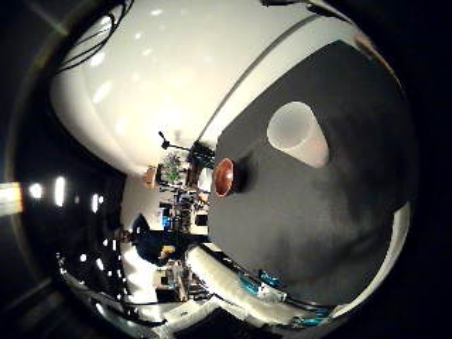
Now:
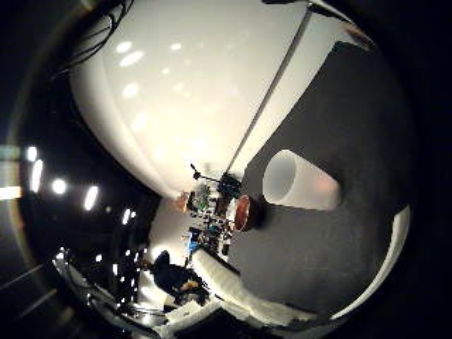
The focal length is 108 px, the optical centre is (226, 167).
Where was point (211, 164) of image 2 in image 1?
[181, 132]
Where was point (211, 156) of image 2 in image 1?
[182, 123]
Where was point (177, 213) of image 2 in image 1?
[144, 190]
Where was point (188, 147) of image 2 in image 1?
[157, 113]
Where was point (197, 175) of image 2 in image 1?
[165, 145]
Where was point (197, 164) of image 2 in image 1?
[166, 132]
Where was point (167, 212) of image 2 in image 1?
[134, 190]
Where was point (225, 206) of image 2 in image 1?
[196, 176]
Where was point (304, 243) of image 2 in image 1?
[294, 200]
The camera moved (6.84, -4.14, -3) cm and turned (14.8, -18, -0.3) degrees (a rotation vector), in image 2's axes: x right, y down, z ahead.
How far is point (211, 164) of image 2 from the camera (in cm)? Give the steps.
In image 1: (181, 132)
Lens distortion: small
With the camera's turn undone = (181, 132) rotated by (-14.8, 18, 0.3) degrees = (219, 163)
Shift in x = 219 - 211 = 8 px, too small to triangulate
Depth by eye ~ 125.5 cm
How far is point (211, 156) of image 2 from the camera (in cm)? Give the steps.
In image 1: (182, 123)
Lens distortion: small
With the camera's turn undone = (182, 123) rotated by (-14.8, 18, 0.3) degrees = (220, 155)
Shift in x = 220 - 211 = 9 px, too small to triangulate
Depth by eye ~ 111.0 cm
